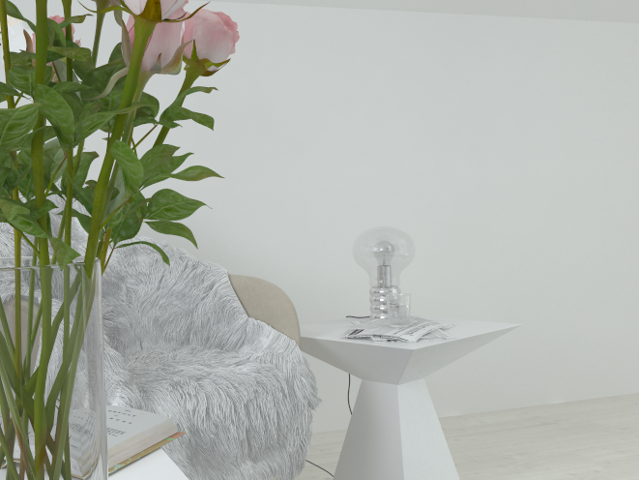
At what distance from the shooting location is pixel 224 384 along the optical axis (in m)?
1.93

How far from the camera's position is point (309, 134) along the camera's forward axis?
3260 millimetres

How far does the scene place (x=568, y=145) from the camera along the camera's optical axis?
3.73 metres

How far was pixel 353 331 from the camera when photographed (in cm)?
225

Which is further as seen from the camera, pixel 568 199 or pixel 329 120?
pixel 568 199

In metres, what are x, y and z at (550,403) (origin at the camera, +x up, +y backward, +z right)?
(-0.69, -3.72, 0.97)

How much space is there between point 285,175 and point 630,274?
1670 millimetres

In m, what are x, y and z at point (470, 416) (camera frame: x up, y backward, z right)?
(-0.71, -3.52, 0.60)

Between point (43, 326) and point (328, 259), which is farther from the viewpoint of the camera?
point (328, 259)

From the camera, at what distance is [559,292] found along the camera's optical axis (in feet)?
12.2

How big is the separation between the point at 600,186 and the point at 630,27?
28.1 inches

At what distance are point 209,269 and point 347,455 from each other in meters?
0.64

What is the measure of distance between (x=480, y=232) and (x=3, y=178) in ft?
10.2

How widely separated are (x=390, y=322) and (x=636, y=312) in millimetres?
1995

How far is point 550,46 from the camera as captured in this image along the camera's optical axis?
12.1 feet

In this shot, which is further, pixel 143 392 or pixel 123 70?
pixel 143 392

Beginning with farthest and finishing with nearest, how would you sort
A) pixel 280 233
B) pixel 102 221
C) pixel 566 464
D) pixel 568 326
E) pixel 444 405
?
1. pixel 568 326
2. pixel 444 405
3. pixel 280 233
4. pixel 566 464
5. pixel 102 221

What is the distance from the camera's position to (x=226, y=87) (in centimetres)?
313

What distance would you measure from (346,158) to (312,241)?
1.15 feet

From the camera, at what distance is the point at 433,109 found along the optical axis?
3.47 m

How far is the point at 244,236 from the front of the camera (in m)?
3.17

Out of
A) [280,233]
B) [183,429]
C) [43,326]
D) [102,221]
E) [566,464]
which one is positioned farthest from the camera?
[280,233]

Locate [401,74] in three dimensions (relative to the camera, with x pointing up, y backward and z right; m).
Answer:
(0.66, -3.41, 0.32)
